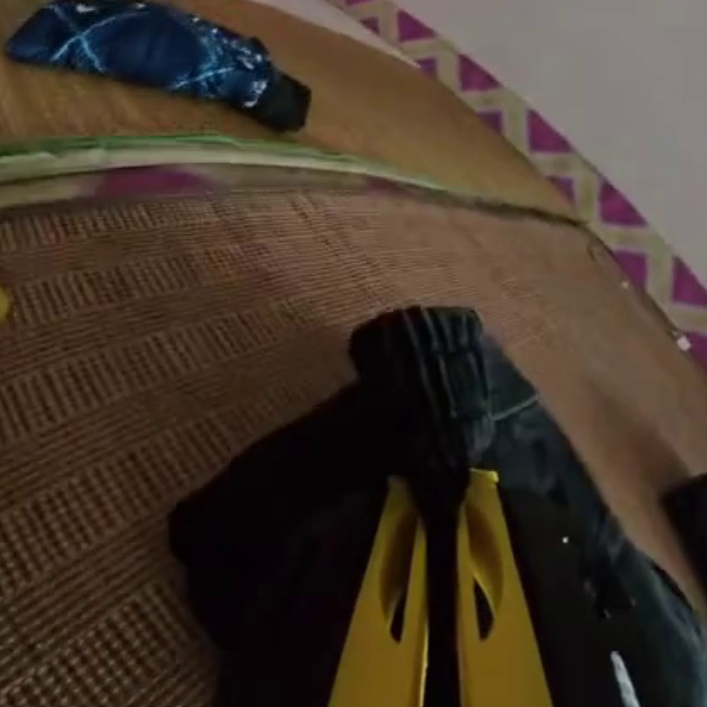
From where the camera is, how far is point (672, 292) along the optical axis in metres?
1.573

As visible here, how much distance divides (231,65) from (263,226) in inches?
10.48

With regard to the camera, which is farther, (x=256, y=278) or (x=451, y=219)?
(x=451, y=219)

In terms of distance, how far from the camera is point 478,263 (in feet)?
2.339

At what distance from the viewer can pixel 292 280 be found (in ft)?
1.393

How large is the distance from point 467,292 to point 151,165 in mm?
395

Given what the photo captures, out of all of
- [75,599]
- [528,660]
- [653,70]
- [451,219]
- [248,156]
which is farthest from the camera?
[653,70]

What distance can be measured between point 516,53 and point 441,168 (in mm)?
1261

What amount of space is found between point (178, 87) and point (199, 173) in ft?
0.553

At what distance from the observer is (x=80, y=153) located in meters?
0.386

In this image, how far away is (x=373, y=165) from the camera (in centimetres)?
74.0

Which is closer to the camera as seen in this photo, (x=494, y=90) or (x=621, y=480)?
(x=621, y=480)

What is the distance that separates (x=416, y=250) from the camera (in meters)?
0.613

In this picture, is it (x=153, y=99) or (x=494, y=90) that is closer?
(x=153, y=99)

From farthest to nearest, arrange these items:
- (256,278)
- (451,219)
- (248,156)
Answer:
(451,219)
(248,156)
(256,278)

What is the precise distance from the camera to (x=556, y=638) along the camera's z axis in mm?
61

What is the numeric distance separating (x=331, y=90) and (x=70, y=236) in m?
0.752

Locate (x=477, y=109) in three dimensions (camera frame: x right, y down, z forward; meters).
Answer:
(0.455, -1.024, 1.856)

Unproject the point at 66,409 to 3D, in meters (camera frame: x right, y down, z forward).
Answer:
(-0.154, 0.022, 0.238)

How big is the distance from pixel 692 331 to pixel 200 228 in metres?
1.799

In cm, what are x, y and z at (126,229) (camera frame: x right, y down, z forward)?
(-17.5, -10.0, 35.7)

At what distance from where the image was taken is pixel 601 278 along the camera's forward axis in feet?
3.995

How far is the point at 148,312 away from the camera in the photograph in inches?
12.34
